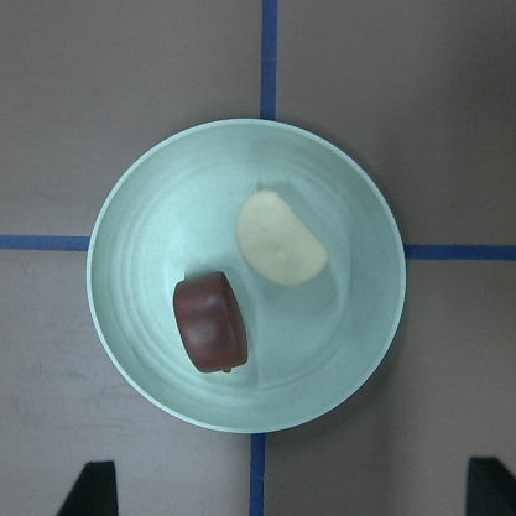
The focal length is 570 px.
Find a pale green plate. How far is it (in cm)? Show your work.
Location: (321, 334)
Edges: (87, 275), (405, 275)
Size in the image = 405 - 87 = 318 px
True size ≈ 20.0 cm
Depth = focal length · true size / size in the image = 570 · 20.0 / 318 = 35.8 cm
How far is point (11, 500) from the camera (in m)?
0.411
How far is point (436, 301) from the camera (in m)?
0.383
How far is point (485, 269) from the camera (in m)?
0.379
